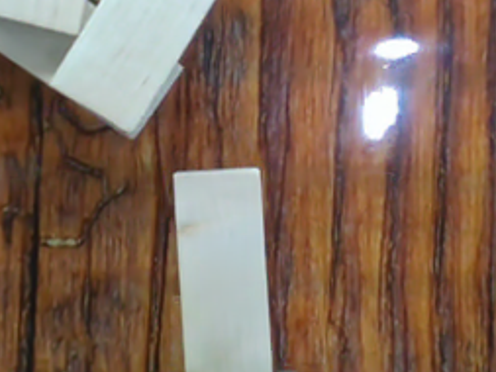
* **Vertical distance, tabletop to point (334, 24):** 0 millimetres.
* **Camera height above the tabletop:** 317 millimetres.
